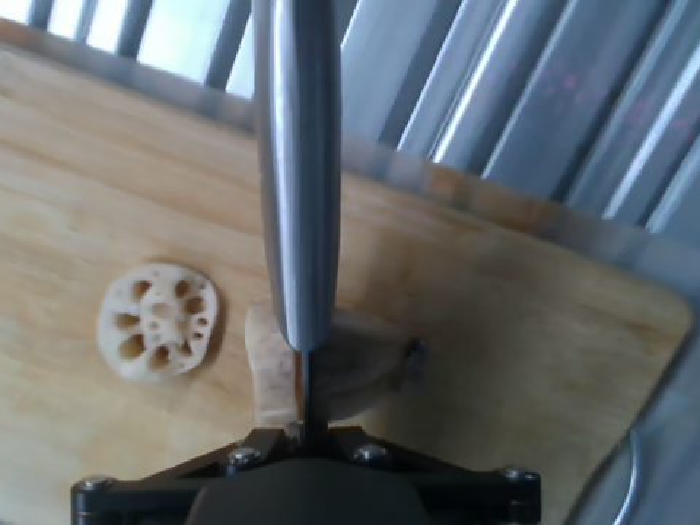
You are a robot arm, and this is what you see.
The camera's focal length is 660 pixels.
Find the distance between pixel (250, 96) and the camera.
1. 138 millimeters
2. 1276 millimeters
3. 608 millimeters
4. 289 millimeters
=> 4. 289 millimeters
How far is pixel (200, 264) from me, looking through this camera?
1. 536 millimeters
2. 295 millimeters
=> 2. 295 millimeters
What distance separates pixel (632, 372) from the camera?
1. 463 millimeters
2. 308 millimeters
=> 2. 308 millimeters
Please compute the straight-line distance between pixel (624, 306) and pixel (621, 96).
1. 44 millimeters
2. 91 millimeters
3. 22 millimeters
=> 2. 91 millimeters
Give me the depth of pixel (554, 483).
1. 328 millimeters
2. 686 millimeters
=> 1. 328 millimeters
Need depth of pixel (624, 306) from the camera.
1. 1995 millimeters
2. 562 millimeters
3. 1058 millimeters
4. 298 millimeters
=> 4. 298 millimeters
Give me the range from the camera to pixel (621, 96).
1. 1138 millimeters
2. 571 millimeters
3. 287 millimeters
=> 3. 287 millimeters
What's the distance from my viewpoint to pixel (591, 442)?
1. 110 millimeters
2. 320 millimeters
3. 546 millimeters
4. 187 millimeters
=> 2. 320 millimeters
